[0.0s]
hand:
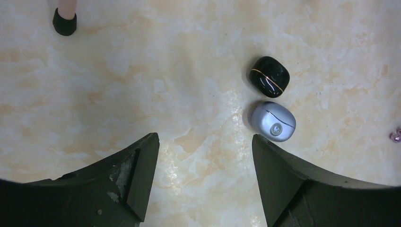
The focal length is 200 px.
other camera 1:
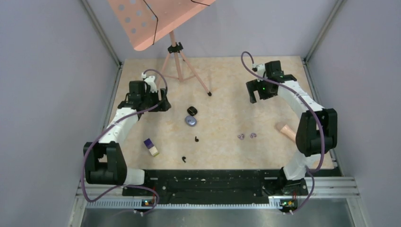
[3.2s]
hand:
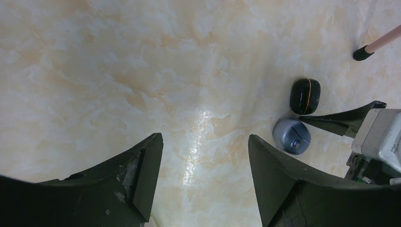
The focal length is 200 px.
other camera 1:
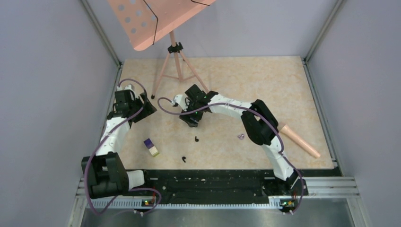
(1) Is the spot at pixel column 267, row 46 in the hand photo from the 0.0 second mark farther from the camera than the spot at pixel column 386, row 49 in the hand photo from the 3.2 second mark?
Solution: No.
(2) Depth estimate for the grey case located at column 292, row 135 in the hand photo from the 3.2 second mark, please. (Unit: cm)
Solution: 28.6 centimeters.
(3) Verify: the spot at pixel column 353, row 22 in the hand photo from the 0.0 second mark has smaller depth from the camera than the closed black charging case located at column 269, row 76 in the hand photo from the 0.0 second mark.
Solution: No.
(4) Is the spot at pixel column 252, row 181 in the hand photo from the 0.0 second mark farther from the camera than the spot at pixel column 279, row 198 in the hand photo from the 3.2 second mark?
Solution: Yes.
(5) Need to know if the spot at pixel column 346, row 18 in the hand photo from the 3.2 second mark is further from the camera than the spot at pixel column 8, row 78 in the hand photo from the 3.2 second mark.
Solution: Yes.
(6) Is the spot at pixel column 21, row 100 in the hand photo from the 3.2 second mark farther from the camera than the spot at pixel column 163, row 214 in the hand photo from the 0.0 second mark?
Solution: No.
